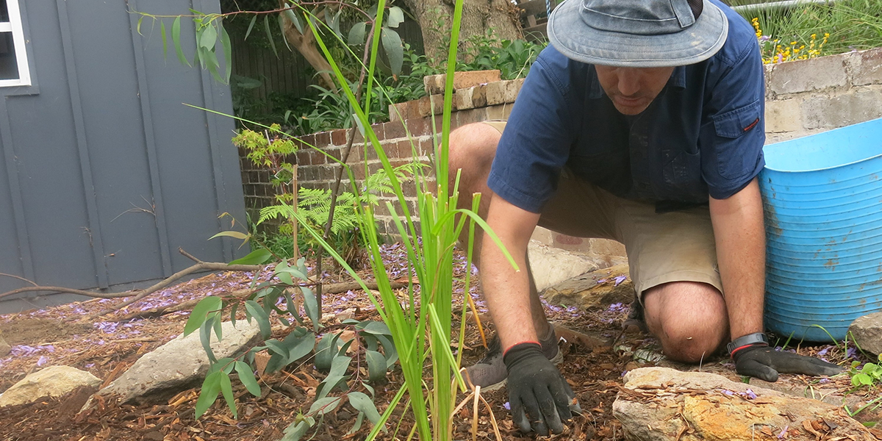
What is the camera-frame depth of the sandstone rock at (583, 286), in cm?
270.1
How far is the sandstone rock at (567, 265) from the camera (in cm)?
328.1
